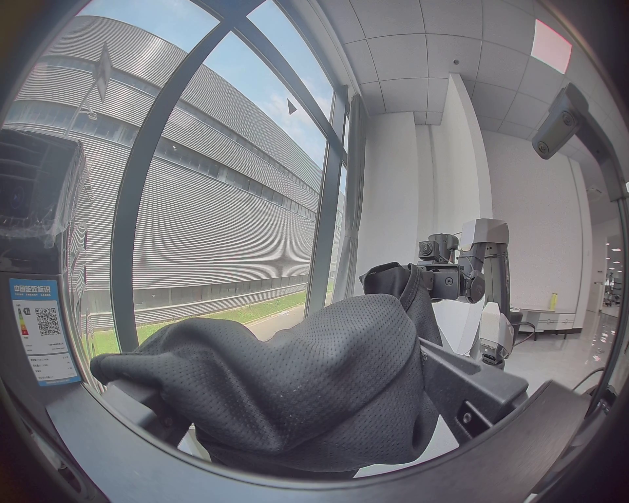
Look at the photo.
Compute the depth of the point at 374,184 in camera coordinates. 2.01 m
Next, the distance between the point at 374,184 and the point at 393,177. 0.26 m
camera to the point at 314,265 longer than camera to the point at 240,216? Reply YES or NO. YES
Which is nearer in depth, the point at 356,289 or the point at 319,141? The point at 319,141
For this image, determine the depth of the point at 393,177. 1.92 m
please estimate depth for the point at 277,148 1.00 m
